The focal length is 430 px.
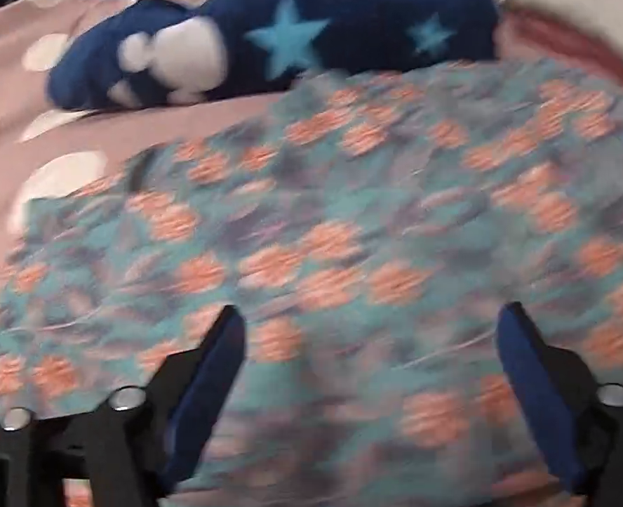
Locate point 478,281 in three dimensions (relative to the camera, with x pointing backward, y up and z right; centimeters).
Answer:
(-15.5, -1.2, 6.3)

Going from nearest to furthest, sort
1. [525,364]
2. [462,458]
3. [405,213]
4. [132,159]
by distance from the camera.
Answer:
1. [525,364]
2. [462,458]
3. [405,213]
4. [132,159]

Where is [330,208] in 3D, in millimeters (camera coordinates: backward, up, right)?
(-184, 19, 8)

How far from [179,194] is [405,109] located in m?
0.128

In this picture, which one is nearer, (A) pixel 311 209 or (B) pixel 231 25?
(A) pixel 311 209

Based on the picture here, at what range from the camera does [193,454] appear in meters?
0.075

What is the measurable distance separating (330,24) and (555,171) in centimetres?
17.3

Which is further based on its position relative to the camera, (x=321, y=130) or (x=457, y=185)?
(x=321, y=130)

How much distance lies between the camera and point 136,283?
16.9 cm

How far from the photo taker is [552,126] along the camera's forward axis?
0.202 m

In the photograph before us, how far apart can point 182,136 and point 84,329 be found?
13.6cm

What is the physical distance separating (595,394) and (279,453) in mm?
94

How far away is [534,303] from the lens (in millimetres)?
147

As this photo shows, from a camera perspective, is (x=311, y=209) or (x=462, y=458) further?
(x=311, y=209)

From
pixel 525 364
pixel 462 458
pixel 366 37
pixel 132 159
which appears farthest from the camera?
pixel 366 37

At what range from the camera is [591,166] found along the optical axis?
0.594 feet

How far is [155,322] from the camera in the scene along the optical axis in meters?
0.158

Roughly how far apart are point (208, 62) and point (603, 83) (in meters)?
0.271

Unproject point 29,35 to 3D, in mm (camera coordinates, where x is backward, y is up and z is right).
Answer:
(-447, 277, -409)

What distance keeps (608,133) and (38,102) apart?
19.87 inches

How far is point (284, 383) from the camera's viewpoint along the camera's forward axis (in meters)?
0.140

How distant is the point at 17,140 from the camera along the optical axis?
1.091 feet

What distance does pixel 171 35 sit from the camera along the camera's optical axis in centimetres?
27.6
